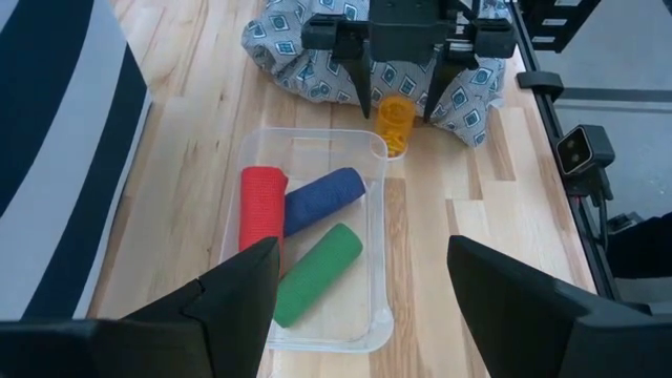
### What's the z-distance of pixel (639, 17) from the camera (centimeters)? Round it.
188

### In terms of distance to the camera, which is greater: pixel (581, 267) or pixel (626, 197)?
pixel (626, 197)

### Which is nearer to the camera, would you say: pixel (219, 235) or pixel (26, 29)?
pixel (26, 29)

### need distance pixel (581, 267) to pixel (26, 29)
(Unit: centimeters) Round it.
51

